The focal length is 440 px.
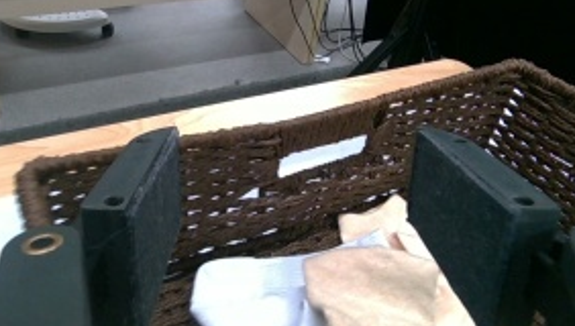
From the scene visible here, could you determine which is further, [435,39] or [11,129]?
[435,39]

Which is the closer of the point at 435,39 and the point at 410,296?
the point at 410,296

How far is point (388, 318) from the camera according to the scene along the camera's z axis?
0.27 meters

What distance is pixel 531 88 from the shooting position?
37.4cm

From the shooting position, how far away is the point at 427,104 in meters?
0.35

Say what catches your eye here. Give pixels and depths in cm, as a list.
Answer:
- white cloth (255,308): 27.7 cm
- basket (472,106): 37.8 cm
- beige cloth (376,298): 27.6 cm

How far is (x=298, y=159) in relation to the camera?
33.5 centimetres

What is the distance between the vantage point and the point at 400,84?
575mm

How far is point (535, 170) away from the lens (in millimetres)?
387

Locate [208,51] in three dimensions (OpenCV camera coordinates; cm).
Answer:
(-33.5, -47.3, 183.7)

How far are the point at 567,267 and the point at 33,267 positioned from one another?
0.245 feet

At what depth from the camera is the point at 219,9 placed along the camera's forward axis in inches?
85.77

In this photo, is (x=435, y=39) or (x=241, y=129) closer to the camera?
(x=241, y=129)

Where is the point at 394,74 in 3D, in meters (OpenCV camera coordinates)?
(0.140, -0.118, 0.594)

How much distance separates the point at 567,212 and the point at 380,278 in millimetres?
192

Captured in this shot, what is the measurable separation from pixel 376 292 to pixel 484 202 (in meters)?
0.21

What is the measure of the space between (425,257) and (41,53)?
1.79 m

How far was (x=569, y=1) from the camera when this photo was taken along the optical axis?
1246 millimetres
